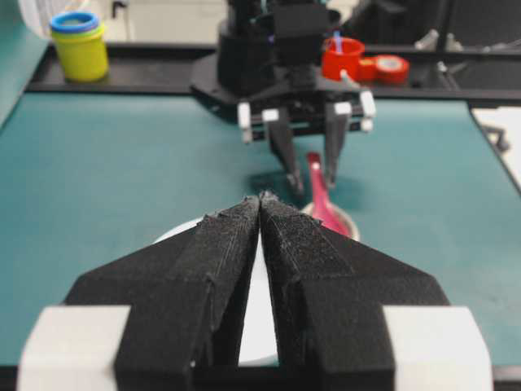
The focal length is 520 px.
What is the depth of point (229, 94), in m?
0.672
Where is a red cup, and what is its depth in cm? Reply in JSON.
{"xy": [342, 58], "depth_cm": 72.6}
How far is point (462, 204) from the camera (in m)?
0.529
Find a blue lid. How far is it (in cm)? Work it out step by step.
Position in the image: (59, 26)
Opposite edges: (50, 23), (97, 20)
Apparent span = √((97 − 50)² + (23 − 20)²) = 47 px
Physical span ≈ 6.2 cm
Distance = focal length × physical span / apparent span = 520 × 6.2 / 47 = 68.6 cm
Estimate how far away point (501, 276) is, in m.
0.455
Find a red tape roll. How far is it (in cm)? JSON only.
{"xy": [391, 70], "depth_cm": 75.0}
